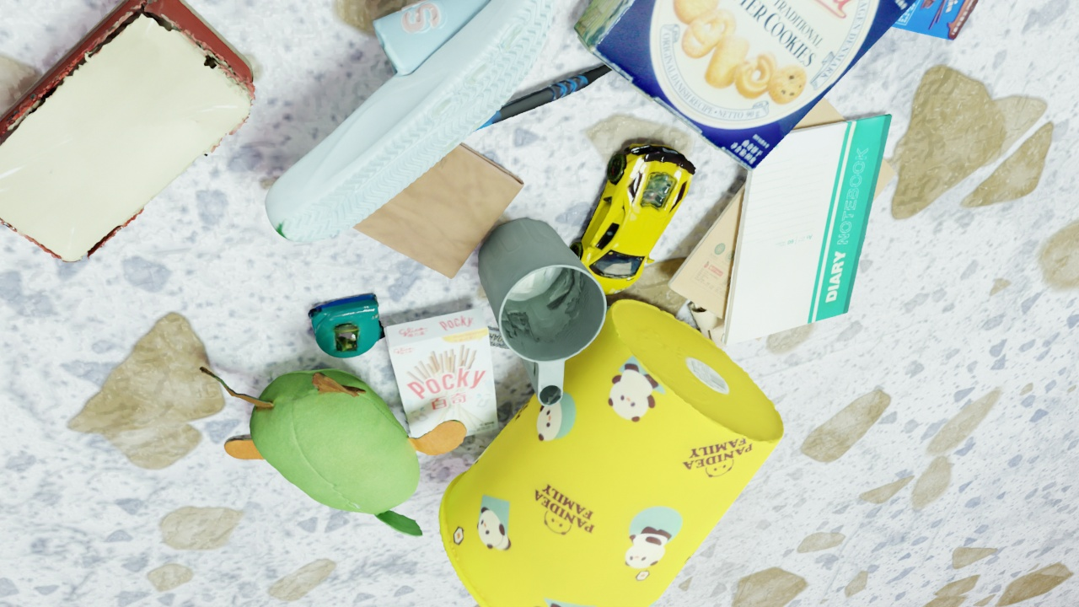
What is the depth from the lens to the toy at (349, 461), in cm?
67.3
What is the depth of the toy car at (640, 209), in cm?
65.9
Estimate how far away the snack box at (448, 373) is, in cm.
70.0
